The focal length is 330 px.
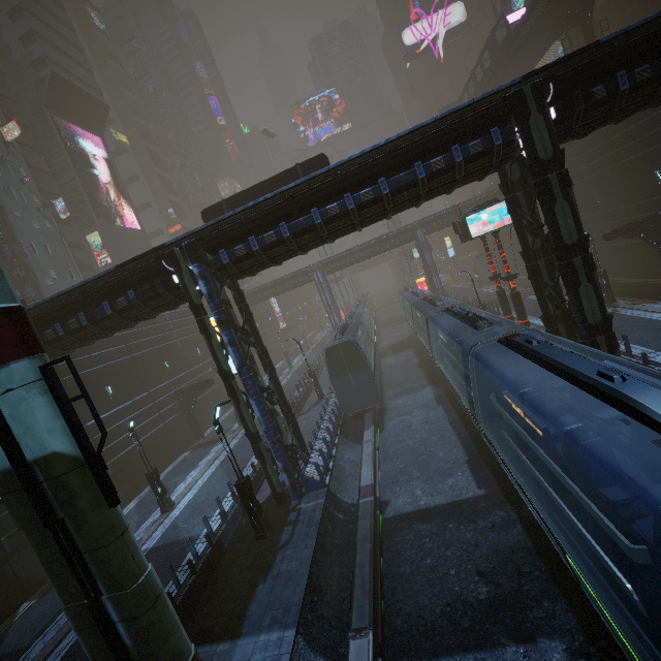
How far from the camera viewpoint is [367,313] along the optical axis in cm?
4494

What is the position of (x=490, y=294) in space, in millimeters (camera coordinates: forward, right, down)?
(43250, 20882, -4663)

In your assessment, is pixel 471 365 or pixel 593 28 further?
pixel 593 28

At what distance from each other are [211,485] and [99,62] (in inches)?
3643

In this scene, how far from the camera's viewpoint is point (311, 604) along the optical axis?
9.83 m

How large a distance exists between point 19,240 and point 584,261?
4758 centimetres

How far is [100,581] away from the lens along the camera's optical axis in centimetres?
733

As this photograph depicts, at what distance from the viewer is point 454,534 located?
1125cm

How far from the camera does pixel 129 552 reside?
745cm

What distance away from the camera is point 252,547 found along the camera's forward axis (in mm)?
12805

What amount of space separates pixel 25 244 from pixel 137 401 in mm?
24172

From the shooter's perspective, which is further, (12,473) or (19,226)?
(19,226)

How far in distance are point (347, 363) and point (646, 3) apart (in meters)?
41.6

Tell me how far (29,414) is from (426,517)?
12473 millimetres

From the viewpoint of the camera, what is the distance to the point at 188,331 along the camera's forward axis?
112 ft

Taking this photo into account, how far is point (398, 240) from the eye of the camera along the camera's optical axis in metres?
40.6

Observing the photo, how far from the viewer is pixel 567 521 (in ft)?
24.5

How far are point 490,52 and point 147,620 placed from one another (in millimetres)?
51820

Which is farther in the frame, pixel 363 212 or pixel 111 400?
pixel 111 400

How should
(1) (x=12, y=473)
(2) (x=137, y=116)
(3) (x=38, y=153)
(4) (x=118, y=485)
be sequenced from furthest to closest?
(2) (x=137, y=116), (3) (x=38, y=153), (4) (x=118, y=485), (1) (x=12, y=473)

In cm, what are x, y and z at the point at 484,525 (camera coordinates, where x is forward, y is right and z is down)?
(1116, 521, 657)

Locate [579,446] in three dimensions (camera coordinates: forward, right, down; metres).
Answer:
(5.60, 4.23, 1.97)

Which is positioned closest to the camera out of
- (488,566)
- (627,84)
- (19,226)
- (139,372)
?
(488,566)
